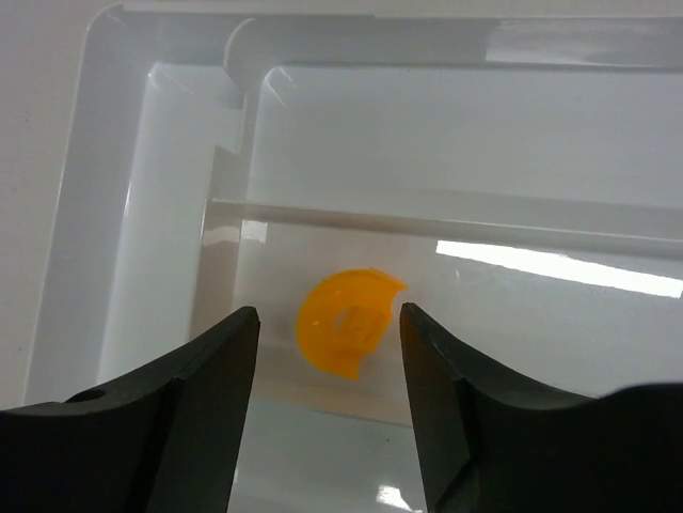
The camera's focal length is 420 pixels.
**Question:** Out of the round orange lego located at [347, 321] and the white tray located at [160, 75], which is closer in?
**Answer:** the round orange lego

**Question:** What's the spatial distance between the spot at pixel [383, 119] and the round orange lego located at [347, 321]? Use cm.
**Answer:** about 9.6 centimetres

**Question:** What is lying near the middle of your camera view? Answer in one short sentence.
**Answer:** It is a small, roundish orange piece with a notched edge.

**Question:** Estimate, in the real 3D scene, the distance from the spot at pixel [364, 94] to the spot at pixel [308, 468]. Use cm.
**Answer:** about 17.9 centimetres

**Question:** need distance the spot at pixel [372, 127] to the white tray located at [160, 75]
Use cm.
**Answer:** about 12.3 centimetres

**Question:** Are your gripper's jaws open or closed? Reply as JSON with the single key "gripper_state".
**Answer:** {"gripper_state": "open"}

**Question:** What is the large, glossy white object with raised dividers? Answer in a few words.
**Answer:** A tray with compartments

